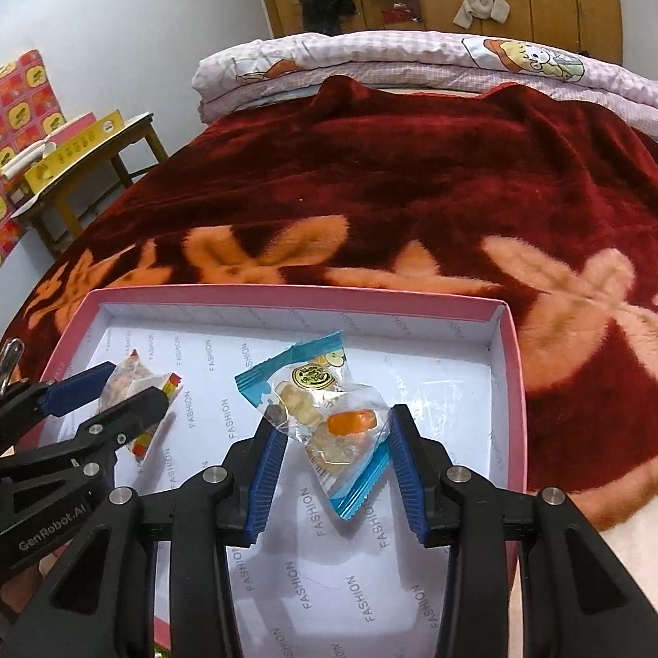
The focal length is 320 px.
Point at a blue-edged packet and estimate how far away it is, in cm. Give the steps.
Position in the image: (305, 391)
Endpoints: (282, 352), (380, 475)
Apparent size = sqrt((380 - 282)^2 + (475 - 352)^2) = 157 px
True size: about 5.7 cm
Distance from the camera = focal length * true size / apparent size = 320 * 5.7 / 157 = 11.6 cm
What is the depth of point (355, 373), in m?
0.158
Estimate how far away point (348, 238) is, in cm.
21.9
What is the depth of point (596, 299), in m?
0.159
